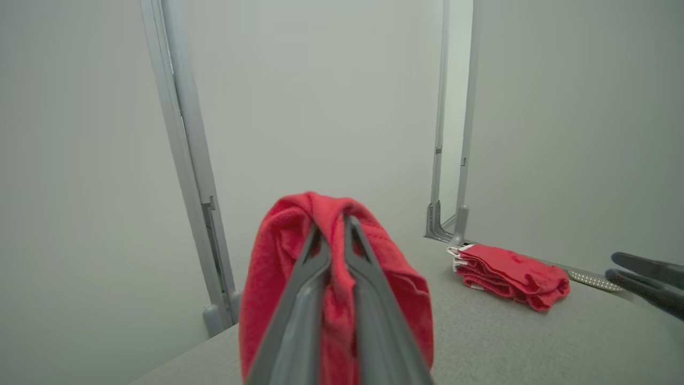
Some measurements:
I'd like to know how much farther pixel (x=452, y=62) is than pixel (x=343, y=41) from where the camera is. [cm] Number only.
Answer: 35.2
When you look at this photo, can you tell me which of the two, pixel (x=240, y=258) or pixel (x=173, y=246), is positioned farther away from the camera that took it?
Answer: pixel (x=240, y=258)
How far are pixel (x=173, y=246) and pixel (x=129, y=89) from each other in cm? Number only.
Answer: 30.9
Determine whether pixel (x=129, y=178) is located at a distance greater than 30 cm from the camera.
Answer: Yes
i need the depth for pixel (x=172, y=160)
[cm] Number only.
Answer: 51.5
Camera distance of pixel (x=129, y=89) in cm? Number only.
Answer: 44.3
How far apart are pixel (x=343, y=41) and pixel (x=240, y=258) in real space, point to point in cm? Number only.
Answer: 66.2
